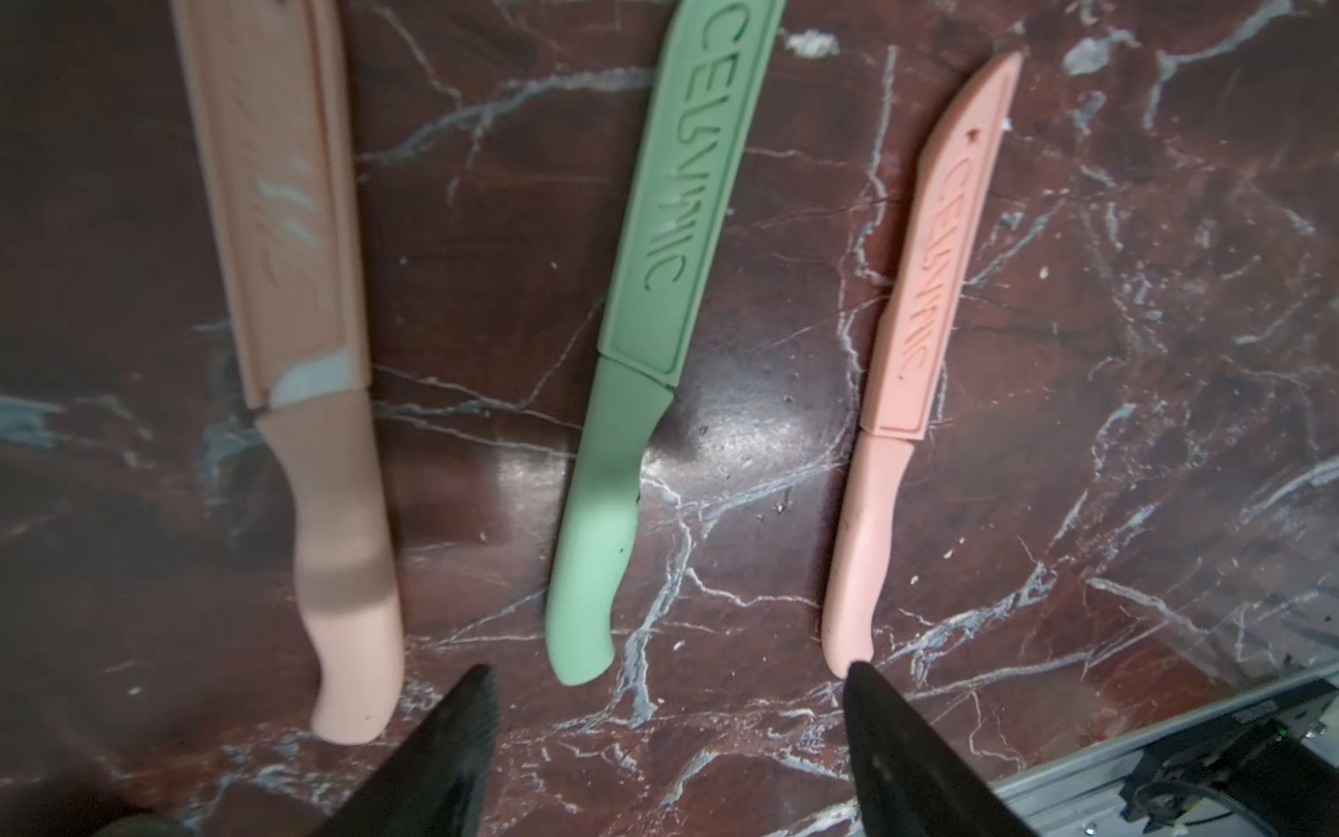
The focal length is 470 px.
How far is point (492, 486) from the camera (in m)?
0.112
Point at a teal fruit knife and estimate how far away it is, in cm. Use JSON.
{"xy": [718, 42], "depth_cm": 8.5}
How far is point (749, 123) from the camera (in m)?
0.092
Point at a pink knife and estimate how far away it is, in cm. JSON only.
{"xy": [959, 152], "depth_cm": 10.6}
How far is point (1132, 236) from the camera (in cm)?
13.7
